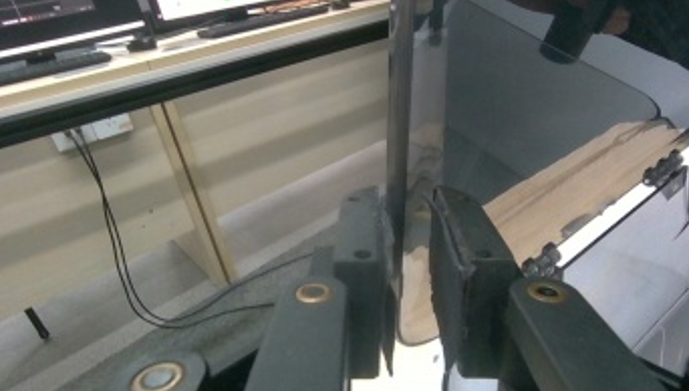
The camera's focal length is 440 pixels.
How far does the spot at pixel x=528, y=174 lie from the point of view of this shot?
0.14 meters
which one is more distant the spot at pixel x=184, y=315 or the spot at pixel x=5, y=238
The spot at pixel x=184, y=315
How far into the scene is the spot at pixel x=196, y=297, counting from the camera?
1.44 meters
Which one is closer up, the spot at pixel x=204, y=269 or the spot at pixel x=135, y=53?
The spot at pixel x=135, y=53
